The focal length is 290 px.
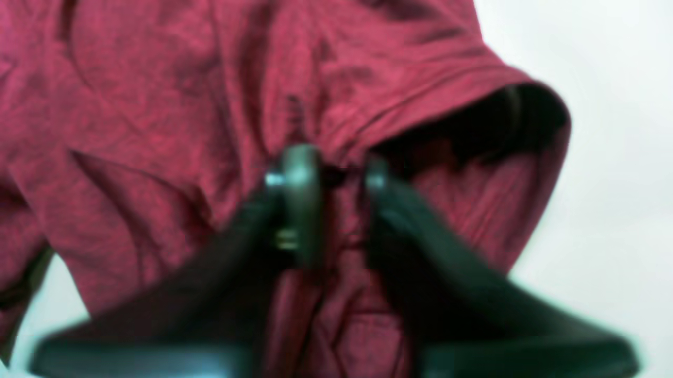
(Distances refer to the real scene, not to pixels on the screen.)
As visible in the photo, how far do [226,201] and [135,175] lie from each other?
40 mm

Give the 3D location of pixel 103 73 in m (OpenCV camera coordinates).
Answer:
(-0.106, -0.053, 0.130)

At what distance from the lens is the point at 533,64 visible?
12.6cm

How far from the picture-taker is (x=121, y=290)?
0.380 feet

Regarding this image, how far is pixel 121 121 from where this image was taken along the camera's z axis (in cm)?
12.5

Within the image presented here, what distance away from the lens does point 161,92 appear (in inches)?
4.98

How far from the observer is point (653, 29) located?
0.402ft

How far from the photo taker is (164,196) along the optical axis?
0.118m

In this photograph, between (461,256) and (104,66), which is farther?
(104,66)

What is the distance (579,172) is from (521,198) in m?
0.037

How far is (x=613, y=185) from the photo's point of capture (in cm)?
11.8

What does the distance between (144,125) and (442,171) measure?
0.127 meters

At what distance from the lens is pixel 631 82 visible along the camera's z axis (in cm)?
12.1

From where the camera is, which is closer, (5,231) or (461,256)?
(461,256)

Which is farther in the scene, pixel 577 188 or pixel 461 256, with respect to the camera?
pixel 577 188

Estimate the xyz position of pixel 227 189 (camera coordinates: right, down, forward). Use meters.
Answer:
(-0.045, 0.000, 0.118)

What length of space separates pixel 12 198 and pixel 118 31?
0.090m

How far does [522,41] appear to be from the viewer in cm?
12.7

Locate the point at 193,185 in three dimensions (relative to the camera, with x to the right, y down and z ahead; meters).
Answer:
(-0.059, -0.002, 0.119)

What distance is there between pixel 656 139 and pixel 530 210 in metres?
0.070

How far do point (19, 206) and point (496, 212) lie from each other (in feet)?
0.672
